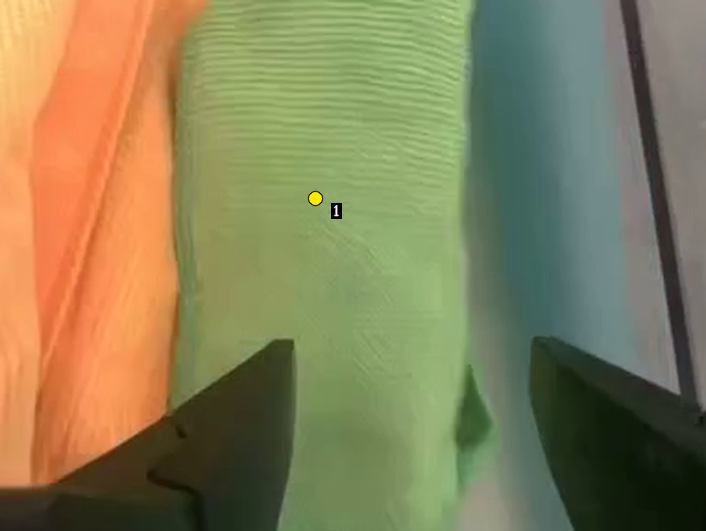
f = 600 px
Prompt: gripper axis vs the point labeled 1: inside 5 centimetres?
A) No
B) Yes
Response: B

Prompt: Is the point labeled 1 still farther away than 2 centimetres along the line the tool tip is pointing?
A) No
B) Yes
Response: B

